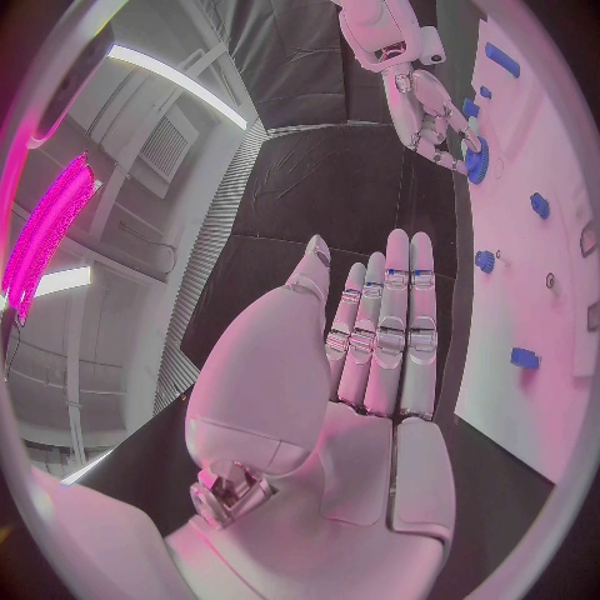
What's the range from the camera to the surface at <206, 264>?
1.09 metres
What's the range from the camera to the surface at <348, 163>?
0.81 metres
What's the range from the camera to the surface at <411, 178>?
0.66 metres
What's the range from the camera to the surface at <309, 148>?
0.94 metres
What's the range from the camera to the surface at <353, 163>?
0.80 metres
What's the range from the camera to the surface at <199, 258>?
1.15 metres
